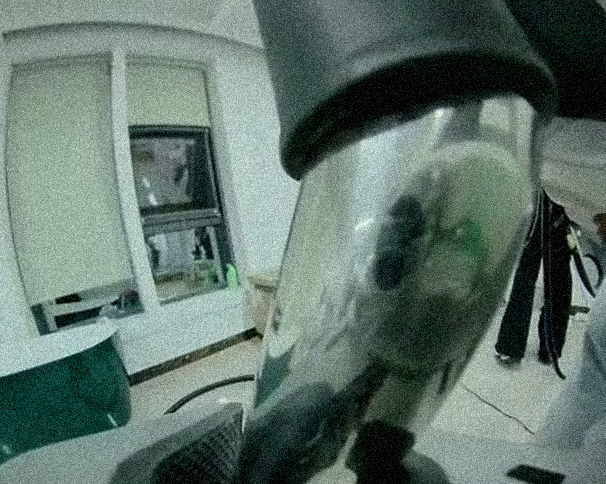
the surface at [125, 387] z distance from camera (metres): 0.85
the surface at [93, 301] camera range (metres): 1.33
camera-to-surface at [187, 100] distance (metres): 1.77
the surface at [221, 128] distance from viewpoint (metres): 1.83
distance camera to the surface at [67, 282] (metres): 1.06
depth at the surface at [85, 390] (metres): 0.63
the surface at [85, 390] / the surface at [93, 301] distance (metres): 0.98
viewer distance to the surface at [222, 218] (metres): 1.99
